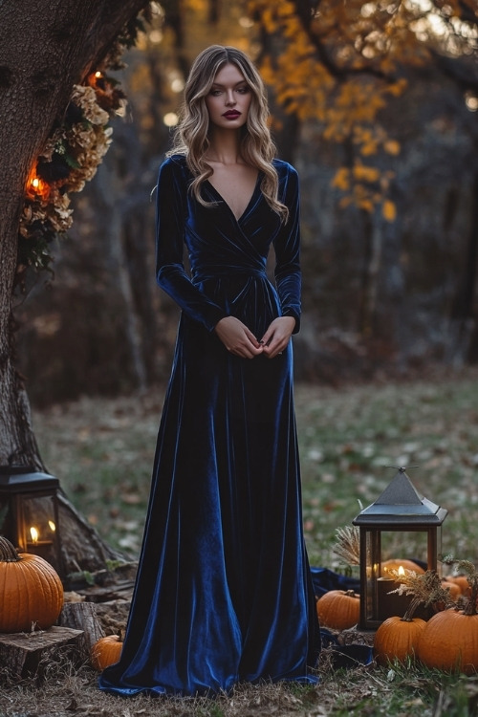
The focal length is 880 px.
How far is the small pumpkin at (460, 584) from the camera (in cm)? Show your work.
Opposite edges: (445, 581), (467, 581)
Real size ≈ 11.0 cm
Size in the image = 467 - 445 = 22 px
Depth = focal length · real size / size in the image = 880 · 11.0 / 22 = 440.0 cm
